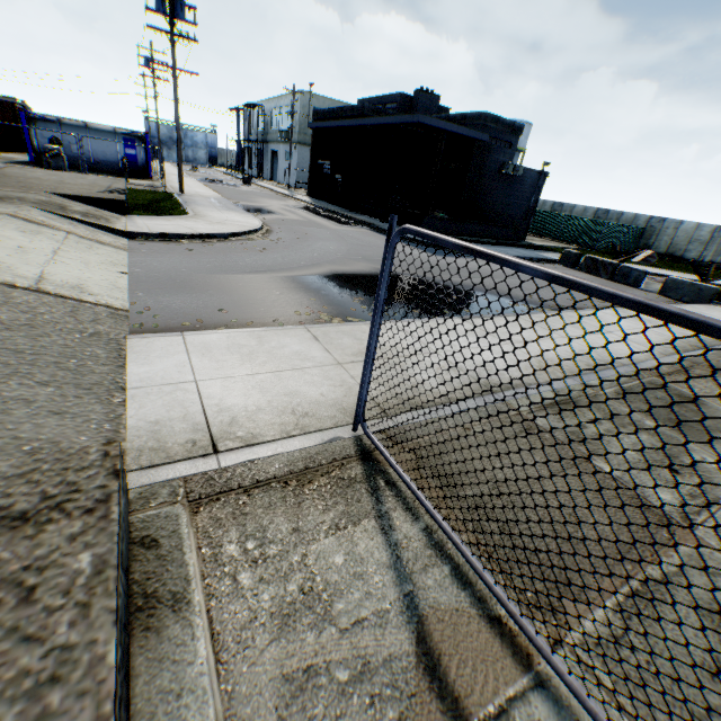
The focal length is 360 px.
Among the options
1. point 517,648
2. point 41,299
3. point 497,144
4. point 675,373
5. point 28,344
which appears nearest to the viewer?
point 517,648

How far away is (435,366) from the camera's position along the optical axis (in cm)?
568

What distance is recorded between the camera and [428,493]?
3.29 meters

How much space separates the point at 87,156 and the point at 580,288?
33152 mm

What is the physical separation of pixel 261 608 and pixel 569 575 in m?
2.28

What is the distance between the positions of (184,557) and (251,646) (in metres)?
0.75

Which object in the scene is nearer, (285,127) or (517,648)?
(517,648)

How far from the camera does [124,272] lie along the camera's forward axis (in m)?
7.94

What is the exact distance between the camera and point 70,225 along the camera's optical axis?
9.38 metres

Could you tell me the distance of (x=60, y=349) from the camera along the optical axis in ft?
13.8

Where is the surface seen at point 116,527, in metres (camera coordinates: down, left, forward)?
(0.94, 1.37, 2.03)

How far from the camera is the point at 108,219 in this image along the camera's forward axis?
11.3m

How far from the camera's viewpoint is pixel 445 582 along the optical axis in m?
2.56

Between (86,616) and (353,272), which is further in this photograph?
(353,272)

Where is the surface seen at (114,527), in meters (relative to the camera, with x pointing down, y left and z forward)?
(0.94, 1.38, 2.03)

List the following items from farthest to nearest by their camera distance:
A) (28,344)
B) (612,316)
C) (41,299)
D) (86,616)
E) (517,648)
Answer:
1. (612,316)
2. (41,299)
3. (28,344)
4. (517,648)
5. (86,616)

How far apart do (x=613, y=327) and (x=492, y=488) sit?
8.28 meters

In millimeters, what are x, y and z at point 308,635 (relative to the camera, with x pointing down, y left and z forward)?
(1637, 311, 2143)

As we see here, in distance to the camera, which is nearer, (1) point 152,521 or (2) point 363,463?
(1) point 152,521

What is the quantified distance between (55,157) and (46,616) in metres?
27.5

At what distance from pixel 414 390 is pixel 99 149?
31.0 m

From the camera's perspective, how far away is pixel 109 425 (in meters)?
3.40

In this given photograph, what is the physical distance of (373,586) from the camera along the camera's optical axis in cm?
246
